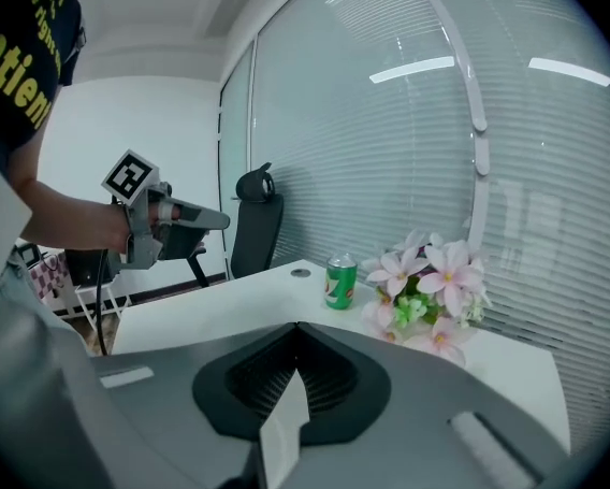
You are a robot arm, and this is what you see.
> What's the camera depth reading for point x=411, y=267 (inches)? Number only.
7
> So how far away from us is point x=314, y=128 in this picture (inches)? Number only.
22
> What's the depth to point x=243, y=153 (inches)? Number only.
41
